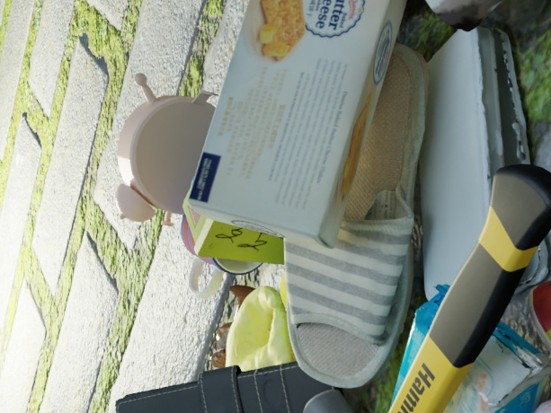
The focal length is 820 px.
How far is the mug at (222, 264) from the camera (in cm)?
88.8
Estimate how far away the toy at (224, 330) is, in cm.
89.6
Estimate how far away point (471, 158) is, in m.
0.581
